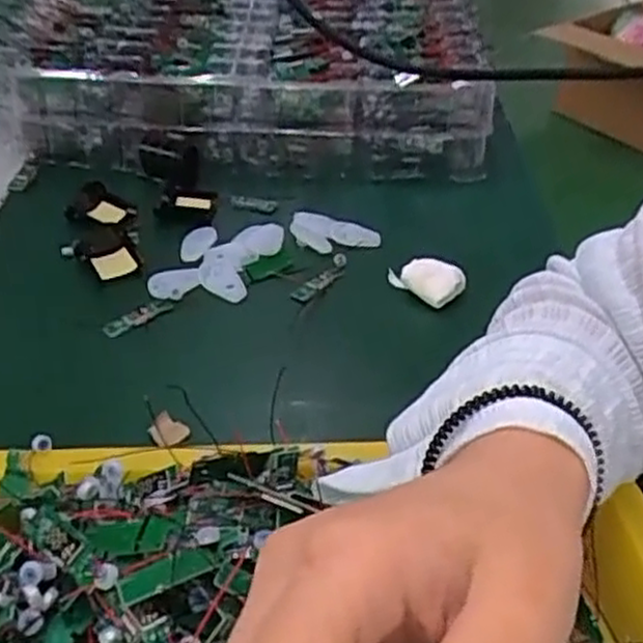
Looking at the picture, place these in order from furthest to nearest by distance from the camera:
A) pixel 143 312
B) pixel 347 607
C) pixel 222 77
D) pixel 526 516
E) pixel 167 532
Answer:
pixel 222 77 → pixel 143 312 → pixel 167 532 → pixel 526 516 → pixel 347 607

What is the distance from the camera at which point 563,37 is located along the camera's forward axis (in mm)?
2156

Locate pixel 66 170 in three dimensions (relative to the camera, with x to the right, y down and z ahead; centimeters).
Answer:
(-19.7, -11.7, 59.7)

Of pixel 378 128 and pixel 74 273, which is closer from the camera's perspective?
pixel 74 273

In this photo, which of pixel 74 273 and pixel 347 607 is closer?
pixel 347 607

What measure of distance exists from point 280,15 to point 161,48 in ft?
0.484

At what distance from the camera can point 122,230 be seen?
526 mm

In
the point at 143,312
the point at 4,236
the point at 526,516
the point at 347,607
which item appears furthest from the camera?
the point at 4,236

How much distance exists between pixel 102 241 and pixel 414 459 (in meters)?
0.329

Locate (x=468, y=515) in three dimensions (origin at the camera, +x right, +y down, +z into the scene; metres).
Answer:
(0.032, 0.043, 0.171)

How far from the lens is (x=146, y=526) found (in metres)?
0.264

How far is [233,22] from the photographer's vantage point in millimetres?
714

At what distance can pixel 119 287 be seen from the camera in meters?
0.492

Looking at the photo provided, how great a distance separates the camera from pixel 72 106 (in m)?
0.591

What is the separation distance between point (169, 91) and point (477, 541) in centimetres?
50.3

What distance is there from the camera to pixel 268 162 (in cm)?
62.0

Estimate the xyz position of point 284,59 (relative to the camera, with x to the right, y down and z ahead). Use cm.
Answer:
(-3.1, -21.8, 64.6)

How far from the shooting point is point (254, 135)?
60.7cm

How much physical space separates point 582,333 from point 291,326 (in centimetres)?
19.5

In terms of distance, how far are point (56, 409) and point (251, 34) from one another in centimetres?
40.2

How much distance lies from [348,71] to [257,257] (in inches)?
7.41

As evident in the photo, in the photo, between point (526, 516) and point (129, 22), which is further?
point (129, 22)

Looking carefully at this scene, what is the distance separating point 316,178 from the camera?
611 mm
